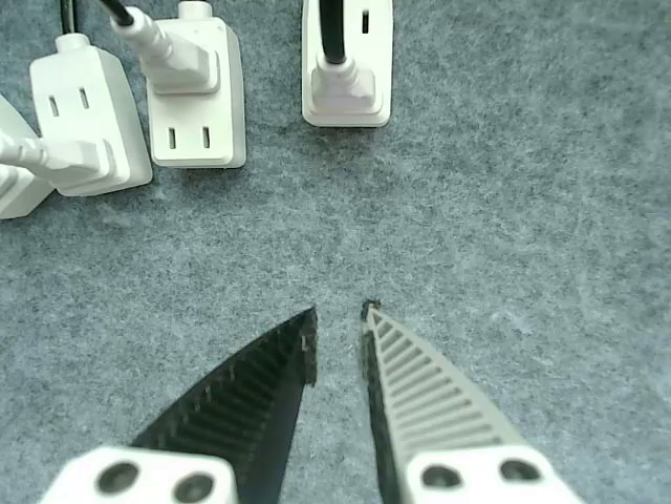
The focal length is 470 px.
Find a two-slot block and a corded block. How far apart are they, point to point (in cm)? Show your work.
Two-slot block: at (203, 116), depth: about 15.9 cm
Corded block: at (363, 47), depth: about 14.9 cm
Offset in the image plane: about 5.6 cm
Depth offset = 15.9 - 14.9 = 1.0 cm
Distance = sqrt(offset in the image plane^2 + depth offset^2) = sqrt(5.6^2 + 1.0^2) = 5.7 cm
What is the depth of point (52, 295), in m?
0.20
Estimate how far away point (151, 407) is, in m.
0.21
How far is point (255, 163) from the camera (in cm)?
18.1
